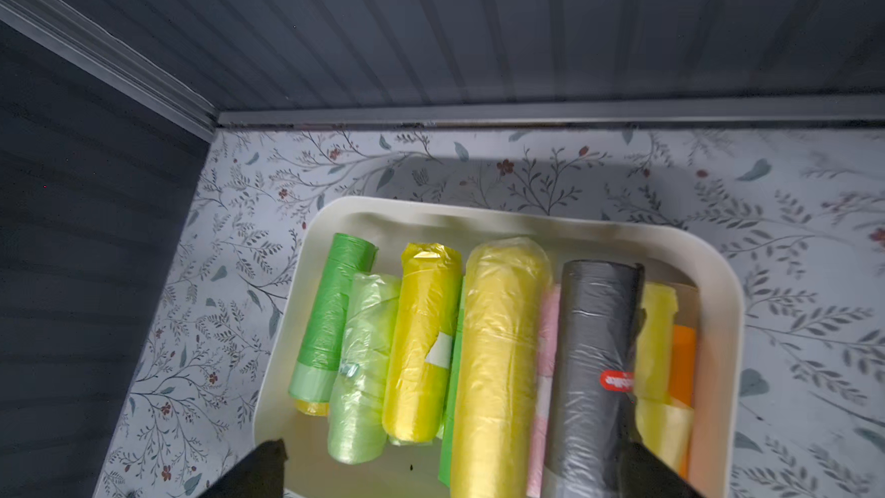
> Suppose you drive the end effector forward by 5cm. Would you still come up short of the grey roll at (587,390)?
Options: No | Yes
Yes
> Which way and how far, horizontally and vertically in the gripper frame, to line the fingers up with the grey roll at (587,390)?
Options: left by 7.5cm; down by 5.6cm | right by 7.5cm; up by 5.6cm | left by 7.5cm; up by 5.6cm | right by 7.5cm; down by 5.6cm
right by 7.5cm; down by 5.6cm
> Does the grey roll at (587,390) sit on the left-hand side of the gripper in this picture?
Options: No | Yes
No
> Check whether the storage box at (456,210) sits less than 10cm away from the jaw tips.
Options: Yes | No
No
